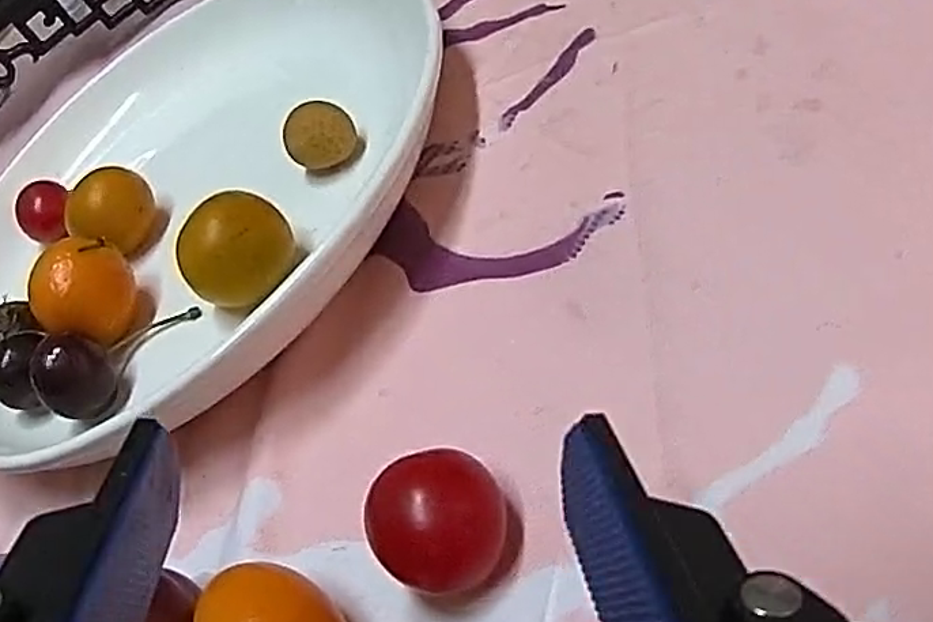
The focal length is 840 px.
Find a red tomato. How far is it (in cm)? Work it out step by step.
Pixel: (437, 516)
Opposite edges: (365, 521), (506, 521)
Size in pixels = 506 - 365 = 141 px
Actual size ≈ 3.0 cm
Distance = focal length · actual size / size in pixels = 840 · 3.0 / 141 = 17.9 cm
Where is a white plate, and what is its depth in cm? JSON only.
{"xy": [195, 98], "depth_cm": 39.5}
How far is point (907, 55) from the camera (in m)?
0.195
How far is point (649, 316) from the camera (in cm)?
19.6
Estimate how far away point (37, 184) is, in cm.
36.9
